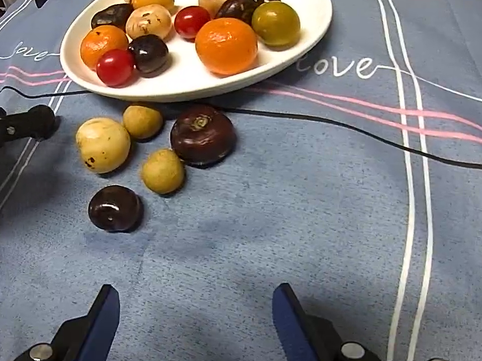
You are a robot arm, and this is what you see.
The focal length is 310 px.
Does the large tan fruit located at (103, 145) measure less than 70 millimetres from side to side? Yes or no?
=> yes
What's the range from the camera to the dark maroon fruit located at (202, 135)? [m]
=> 0.188 metres
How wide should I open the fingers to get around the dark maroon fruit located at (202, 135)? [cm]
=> 4.0 centimetres
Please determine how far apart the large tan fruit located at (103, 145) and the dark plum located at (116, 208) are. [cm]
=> 4.6 centimetres
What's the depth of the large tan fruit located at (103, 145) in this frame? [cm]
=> 19.7 centimetres
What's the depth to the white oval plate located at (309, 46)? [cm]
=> 18.8 centimetres
